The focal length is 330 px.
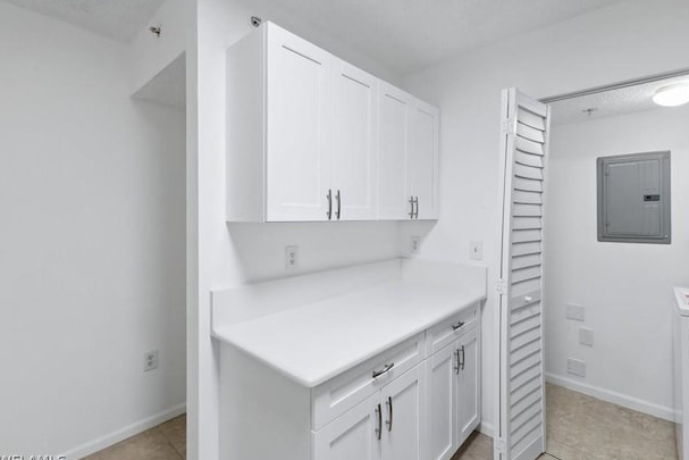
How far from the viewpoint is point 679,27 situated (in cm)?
150

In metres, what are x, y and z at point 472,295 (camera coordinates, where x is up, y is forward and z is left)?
(-0.41, 2.06, -0.81)

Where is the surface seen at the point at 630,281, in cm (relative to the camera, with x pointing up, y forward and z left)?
(-33, 211, -186)

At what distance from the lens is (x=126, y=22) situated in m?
1.82

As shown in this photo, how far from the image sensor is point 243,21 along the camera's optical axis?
5.17 feet

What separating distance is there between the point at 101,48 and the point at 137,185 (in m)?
0.82

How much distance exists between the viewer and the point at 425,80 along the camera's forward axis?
2.41m

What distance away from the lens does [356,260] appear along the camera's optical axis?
7.36 ft

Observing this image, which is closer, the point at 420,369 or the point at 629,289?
the point at 420,369

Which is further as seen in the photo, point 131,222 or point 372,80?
point 131,222

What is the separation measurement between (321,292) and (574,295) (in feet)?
5.82

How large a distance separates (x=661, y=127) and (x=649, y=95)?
249 mm

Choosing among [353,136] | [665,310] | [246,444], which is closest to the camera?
[246,444]

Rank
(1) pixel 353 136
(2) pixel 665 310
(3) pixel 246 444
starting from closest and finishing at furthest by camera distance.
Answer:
(3) pixel 246 444
(1) pixel 353 136
(2) pixel 665 310

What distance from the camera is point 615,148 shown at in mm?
2014

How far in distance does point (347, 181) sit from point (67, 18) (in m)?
1.79

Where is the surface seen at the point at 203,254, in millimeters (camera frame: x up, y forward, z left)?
(-110, 1460, 622)

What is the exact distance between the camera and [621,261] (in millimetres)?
2117

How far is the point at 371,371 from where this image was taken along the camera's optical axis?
129 cm

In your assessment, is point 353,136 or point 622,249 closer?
point 353,136

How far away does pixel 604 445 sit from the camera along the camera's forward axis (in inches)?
74.8

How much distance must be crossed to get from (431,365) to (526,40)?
1950 mm

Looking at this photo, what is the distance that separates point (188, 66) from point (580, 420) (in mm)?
3045
